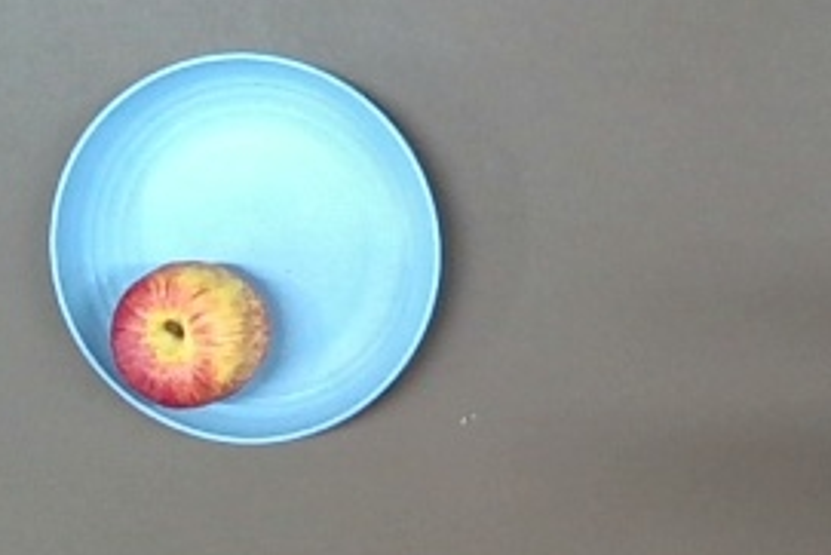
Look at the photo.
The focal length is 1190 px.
Input: Test: the blue plate width greater than 14 cm? Reply YES or NO.
Output: YES
Input: What is the Euclidean distance between the blue plate seen at column 252, row 164 and the small red-and-yellow apple seen at column 191, row 323? In cm, please.
Output: About 9.4 cm.
Input: Can you tell how far the blue plate is from the camera? In cm, please.
Output: The blue plate sits about 61.6 cm away.
Input: Quick one: is the small red-and-yellow apple under 13 cm wide? Reply YES or NO.
Output: YES
